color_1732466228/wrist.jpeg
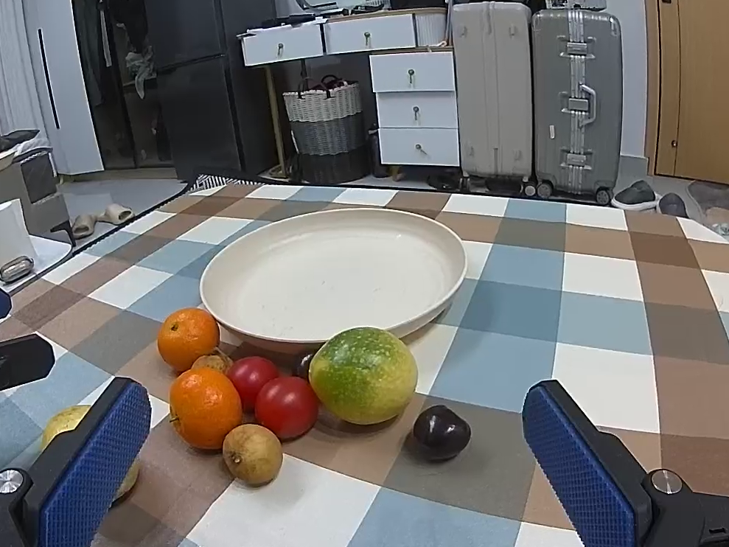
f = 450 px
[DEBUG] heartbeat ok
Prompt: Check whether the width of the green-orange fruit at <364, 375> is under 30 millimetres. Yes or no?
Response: No

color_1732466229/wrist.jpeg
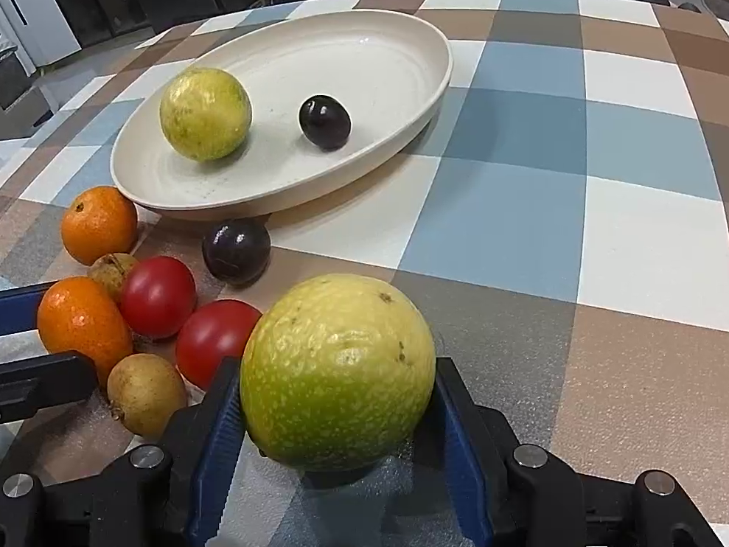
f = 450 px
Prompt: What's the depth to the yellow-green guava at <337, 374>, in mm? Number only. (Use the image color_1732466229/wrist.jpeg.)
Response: 92

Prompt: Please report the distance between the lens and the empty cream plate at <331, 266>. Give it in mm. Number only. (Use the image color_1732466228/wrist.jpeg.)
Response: 372

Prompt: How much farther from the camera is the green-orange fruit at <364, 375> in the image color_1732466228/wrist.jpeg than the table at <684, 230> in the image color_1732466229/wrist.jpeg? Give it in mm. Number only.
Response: 60

